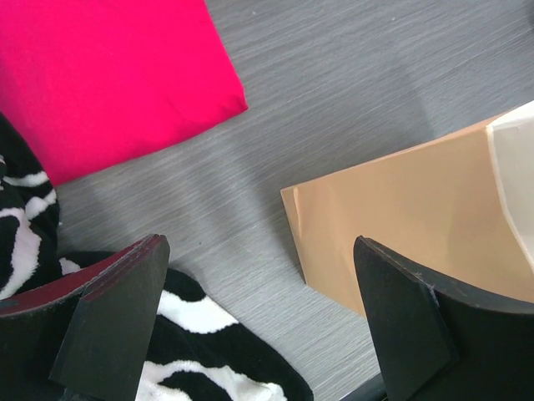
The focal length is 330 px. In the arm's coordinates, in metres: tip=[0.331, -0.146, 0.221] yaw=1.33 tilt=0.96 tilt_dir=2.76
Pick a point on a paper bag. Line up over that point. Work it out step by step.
Paper bag: pixel (447, 200)
Going straight down, the gripper lands at: (224, 232)
Gap right in the picture ≈ 0.068 m
Gap up in the picture ≈ 0.018 m
Picture right, in the arm's axes = (cos(yaw), sin(yaw)) = (cos(1.33), sin(1.33)) = (0.238, 0.971)
Picture up, in the arm's axes = (-sin(yaw), cos(yaw)) = (-0.971, 0.238)
Move = gap right × picture right + gap up × picture up = 0.068 × (0.238, 0.971) + 0.018 × (-0.971, 0.238) = (-0.001, 0.070) m
New position = tip + move = (0.331, -0.146) + (-0.001, 0.070) = (0.330, -0.076) m
Distance to move = √((-0.001)² + 0.070²) = 0.070 m
Lined up to begin with (within 0.02 m)? 0.070 ≥ 0.02, so no
